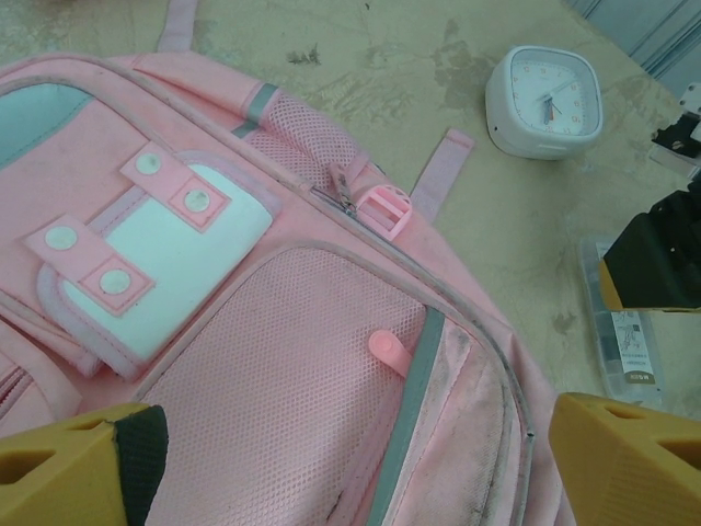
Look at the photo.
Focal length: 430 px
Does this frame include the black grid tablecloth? no
